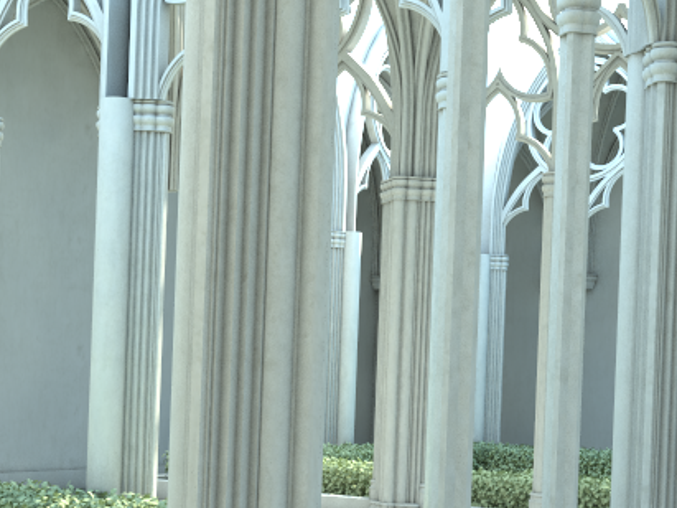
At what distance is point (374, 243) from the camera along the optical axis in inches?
1210

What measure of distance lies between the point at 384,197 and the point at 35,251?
8152 millimetres

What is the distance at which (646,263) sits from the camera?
368 inches

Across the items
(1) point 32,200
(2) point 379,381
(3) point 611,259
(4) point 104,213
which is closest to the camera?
(4) point 104,213

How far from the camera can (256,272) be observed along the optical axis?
5.41 meters

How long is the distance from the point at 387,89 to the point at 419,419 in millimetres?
10335

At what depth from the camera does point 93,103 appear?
2353cm

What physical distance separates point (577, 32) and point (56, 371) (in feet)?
52.1

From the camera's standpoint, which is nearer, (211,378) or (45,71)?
(211,378)

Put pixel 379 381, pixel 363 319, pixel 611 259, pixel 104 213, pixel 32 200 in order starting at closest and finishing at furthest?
pixel 104 213 → pixel 379 381 → pixel 32 200 → pixel 611 259 → pixel 363 319

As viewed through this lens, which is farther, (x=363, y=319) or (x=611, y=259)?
(x=363, y=319)

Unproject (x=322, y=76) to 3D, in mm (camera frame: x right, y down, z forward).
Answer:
(-62, -650, 5492)

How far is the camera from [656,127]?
30.6 ft

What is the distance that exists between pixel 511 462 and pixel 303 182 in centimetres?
1832

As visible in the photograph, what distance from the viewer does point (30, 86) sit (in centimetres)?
2235

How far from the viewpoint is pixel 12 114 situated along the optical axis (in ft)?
72.2

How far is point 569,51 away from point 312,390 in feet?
11.4

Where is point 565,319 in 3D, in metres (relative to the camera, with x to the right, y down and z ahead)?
(1.24, 0.36, 8.02)

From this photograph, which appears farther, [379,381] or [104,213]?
[379,381]

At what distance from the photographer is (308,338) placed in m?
5.41

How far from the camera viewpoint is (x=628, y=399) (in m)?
9.46

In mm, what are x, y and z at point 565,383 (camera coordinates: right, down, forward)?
(1246, 710, 7997)

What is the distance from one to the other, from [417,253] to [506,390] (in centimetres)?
1380
